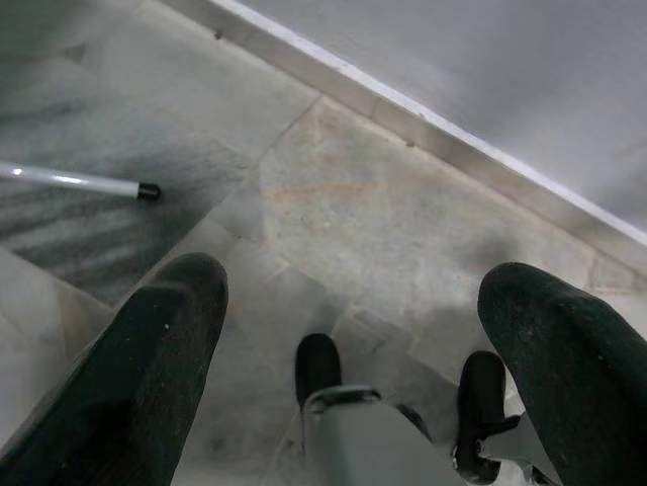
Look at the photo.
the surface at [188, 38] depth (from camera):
74.0 cm.
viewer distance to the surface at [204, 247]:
67.4 cm.
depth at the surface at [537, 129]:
55.8 cm.
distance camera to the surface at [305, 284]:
67.3 cm.
